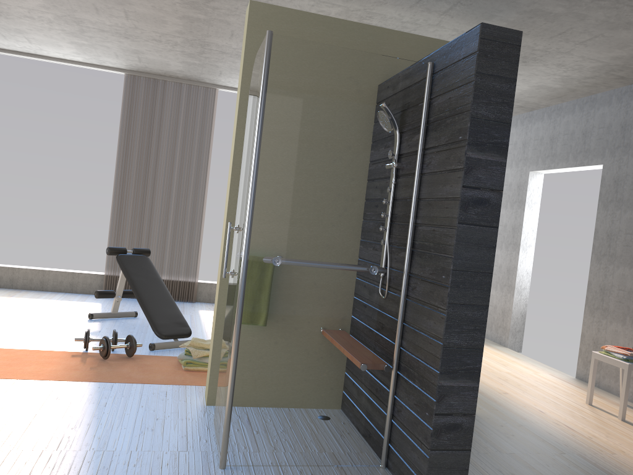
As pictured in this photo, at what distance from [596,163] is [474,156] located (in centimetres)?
357

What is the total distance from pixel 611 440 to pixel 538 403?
2.25 feet

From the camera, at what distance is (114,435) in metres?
2.84

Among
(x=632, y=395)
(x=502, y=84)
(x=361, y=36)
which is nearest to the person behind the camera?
(x=502, y=84)

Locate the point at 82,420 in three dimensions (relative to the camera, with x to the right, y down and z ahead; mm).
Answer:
(-1276, 996, 2990)

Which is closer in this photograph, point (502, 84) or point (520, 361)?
point (502, 84)

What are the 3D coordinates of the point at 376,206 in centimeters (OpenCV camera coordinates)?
(30, -15, 271)

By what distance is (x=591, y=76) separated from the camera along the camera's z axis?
4.86m

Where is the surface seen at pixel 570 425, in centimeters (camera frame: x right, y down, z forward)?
(178, 131, 383)

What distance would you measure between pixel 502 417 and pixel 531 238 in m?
3.06

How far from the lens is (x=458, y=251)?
2.38m

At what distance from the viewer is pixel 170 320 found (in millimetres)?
4814

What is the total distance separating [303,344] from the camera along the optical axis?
8.75 ft

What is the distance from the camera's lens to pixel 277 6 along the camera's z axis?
3383 mm

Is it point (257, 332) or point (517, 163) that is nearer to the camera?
point (257, 332)

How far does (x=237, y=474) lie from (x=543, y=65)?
4093mm

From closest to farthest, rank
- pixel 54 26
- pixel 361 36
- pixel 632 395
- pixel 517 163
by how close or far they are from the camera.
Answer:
pixel 361 36, pixel 632 395, pixel 54 26, pixel 517 163

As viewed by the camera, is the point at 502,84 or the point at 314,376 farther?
the point at 314,376

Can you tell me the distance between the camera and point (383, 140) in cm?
270

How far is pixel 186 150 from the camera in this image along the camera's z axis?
6.89 m

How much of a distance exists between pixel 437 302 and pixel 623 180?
3.43 meters

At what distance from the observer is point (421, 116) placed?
274 centimetres

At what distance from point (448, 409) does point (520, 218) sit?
4473 millimetres
